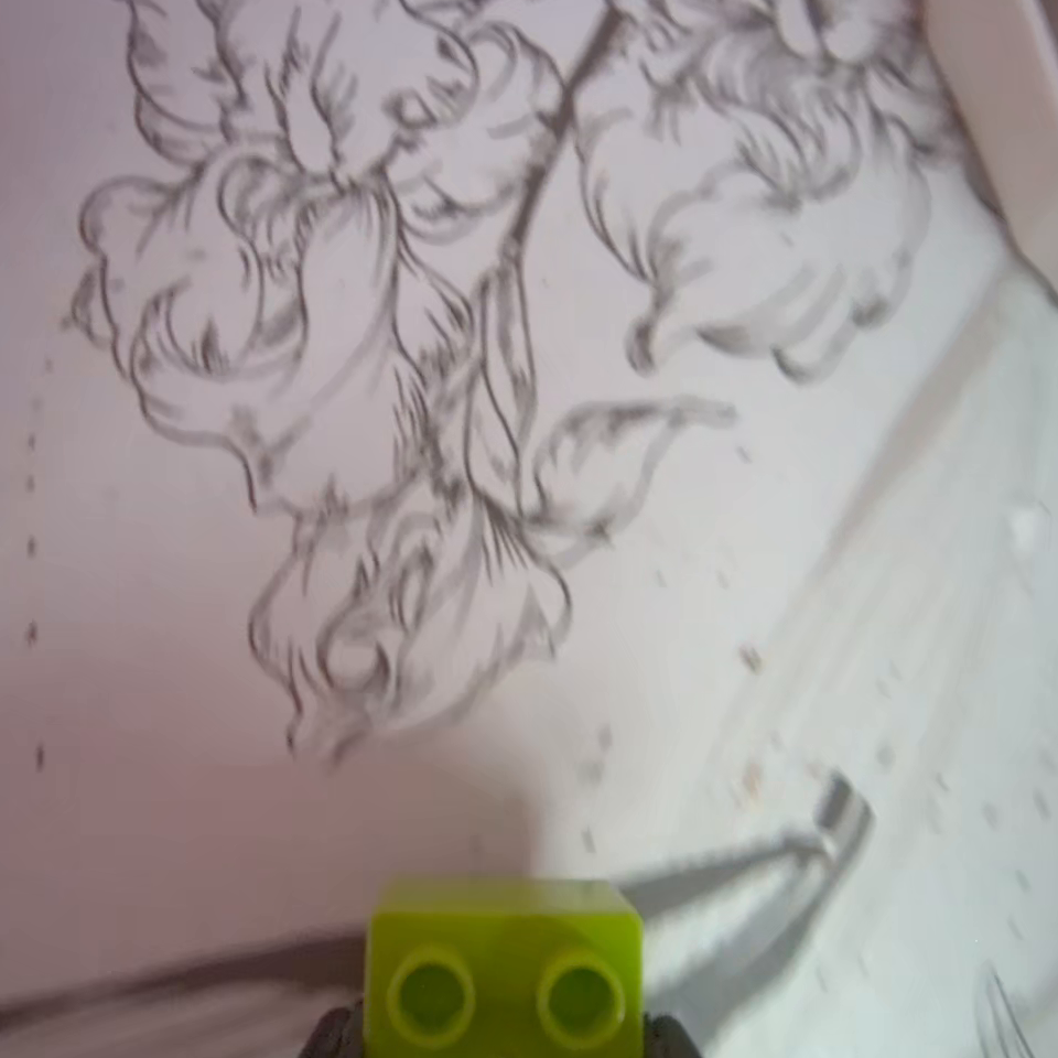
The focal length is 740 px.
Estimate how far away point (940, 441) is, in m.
0.123
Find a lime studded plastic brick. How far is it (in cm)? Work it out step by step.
Position in the image: (506, 963)
Endpoints: (365, 1052), (641, 1052)
Size in the image = 641 - 365 = 276 px
Physical size ~ 3.0 cm
Depth = focal length * physical size / size in the image = 740 * 3.0 / 276 = 8.0 cm
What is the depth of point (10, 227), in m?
0.108
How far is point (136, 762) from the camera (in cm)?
10.7
